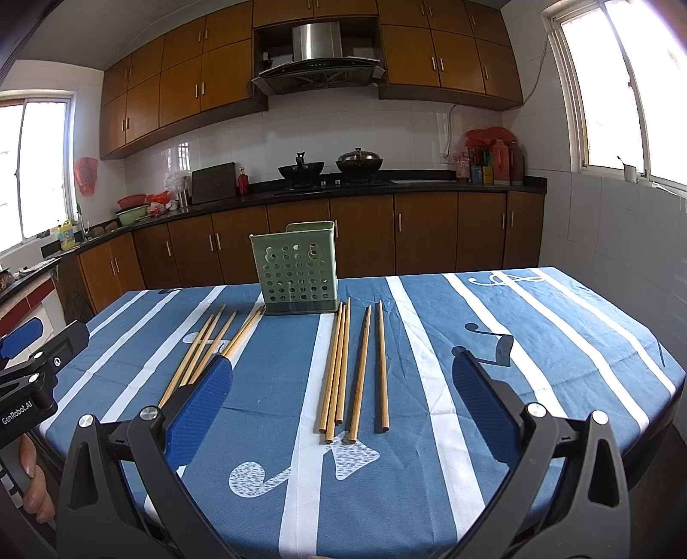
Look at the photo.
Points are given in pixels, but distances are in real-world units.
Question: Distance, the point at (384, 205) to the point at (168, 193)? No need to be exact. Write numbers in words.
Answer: Six feet.

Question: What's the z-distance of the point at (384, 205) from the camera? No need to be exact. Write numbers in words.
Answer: Five feet.

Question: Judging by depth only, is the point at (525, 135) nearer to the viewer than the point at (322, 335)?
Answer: No.

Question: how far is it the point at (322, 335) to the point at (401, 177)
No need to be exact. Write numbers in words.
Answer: Six feet.

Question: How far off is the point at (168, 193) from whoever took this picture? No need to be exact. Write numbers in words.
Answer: Six feet.

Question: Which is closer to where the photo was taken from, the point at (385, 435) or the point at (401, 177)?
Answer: The point at (385, 435).

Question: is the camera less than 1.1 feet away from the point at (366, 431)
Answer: Yes.

